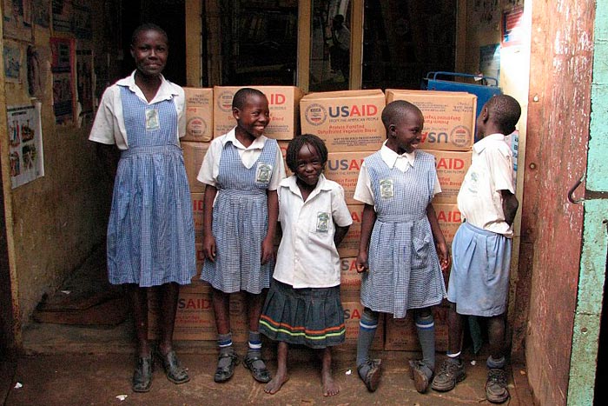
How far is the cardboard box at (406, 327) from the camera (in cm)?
403.1
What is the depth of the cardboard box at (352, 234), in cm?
392.6
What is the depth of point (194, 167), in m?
3.938
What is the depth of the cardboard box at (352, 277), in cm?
398.2
